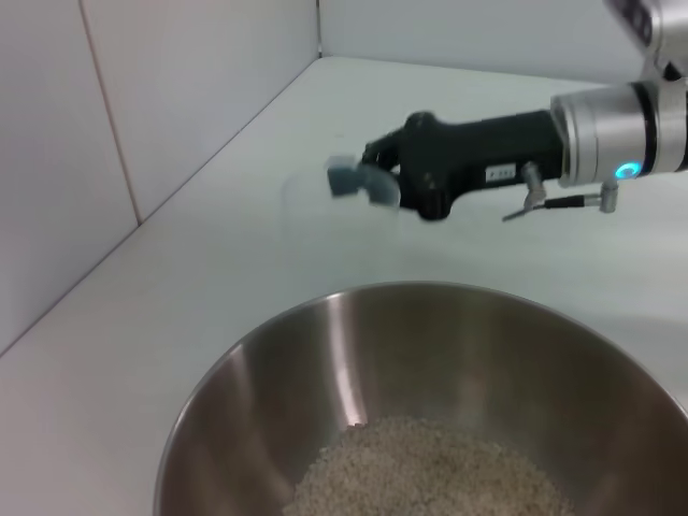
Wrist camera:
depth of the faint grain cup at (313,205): 57.4 centimeters.
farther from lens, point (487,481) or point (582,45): Point (582,45).
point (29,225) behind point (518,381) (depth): 8.8 centimeters.
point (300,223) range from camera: 55.4 centimeters.
